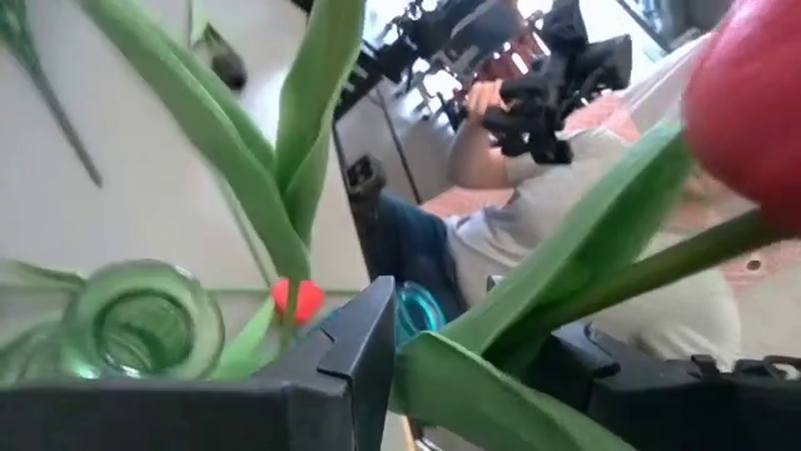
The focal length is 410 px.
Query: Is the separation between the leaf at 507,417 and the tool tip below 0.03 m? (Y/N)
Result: N.
